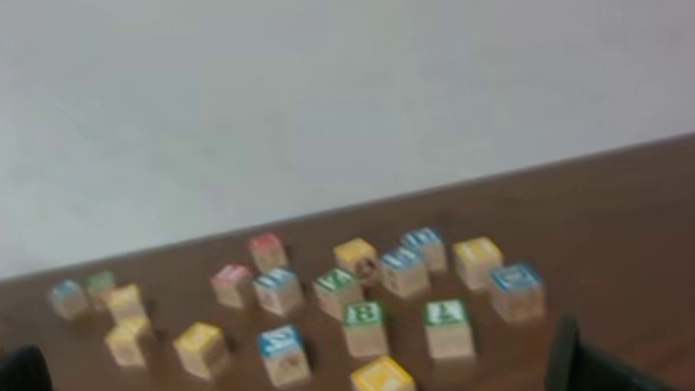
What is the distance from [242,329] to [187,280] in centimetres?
14.1

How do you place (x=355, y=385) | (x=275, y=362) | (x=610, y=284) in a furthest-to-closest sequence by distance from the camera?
(x=610, y=284) > (x=275, y=362) > (x=355, y=385)

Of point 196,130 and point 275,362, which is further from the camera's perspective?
point 196,130

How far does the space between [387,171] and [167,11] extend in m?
0.319

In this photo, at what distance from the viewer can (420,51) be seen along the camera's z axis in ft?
1.897

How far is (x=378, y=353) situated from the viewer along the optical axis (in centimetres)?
37.9

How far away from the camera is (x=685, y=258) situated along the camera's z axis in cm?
42.0

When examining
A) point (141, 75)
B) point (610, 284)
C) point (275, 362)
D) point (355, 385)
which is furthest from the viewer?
point (141, 75)

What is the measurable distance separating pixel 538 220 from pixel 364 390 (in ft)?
0.943

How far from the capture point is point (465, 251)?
1.432 feet

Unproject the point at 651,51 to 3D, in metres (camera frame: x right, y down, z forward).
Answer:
(0.338, -0.161, 0.598)

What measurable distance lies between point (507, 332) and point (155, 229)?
0.462 meters

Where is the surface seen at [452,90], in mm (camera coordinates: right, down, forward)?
(120, -121, 598)

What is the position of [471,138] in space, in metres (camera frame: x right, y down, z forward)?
(0.147, -0.069, 0.621)

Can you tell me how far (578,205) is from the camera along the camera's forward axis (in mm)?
530

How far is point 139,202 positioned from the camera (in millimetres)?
624

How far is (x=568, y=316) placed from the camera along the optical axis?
1.255 feet

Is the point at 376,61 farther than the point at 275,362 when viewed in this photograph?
Yes

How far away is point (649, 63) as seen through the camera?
60.3 cm

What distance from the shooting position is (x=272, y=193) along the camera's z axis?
631 millimetres

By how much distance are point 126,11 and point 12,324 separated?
1.283 ft

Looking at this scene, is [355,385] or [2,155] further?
[2,155]

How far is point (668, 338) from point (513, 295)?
3.77 inches
